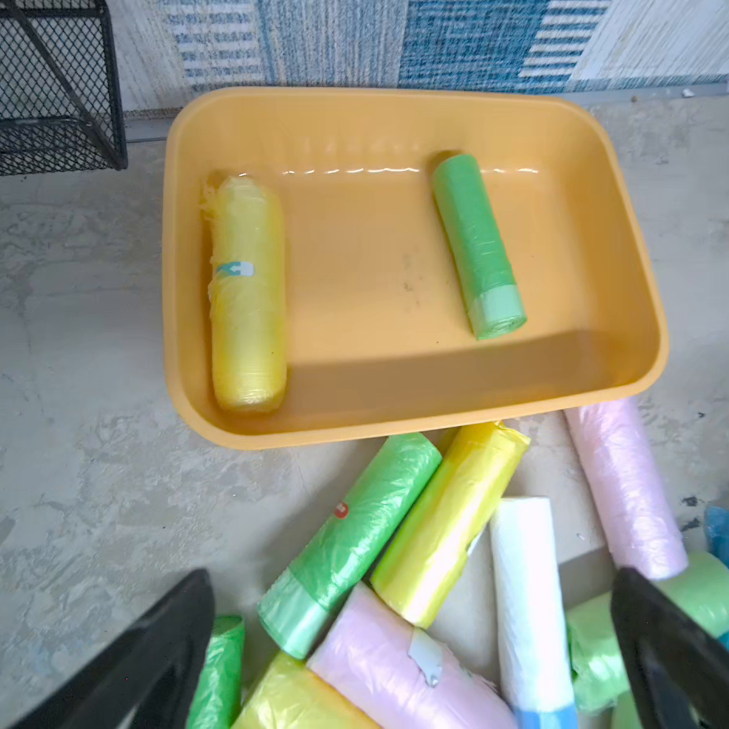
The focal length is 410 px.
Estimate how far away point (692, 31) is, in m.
0.45
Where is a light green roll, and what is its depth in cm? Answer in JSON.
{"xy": [703, 590], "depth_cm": 28.6}
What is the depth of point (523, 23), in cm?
39.5
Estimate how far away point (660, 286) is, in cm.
40.2
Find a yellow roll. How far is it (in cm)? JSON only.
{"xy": [420, 568], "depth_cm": 25.9}
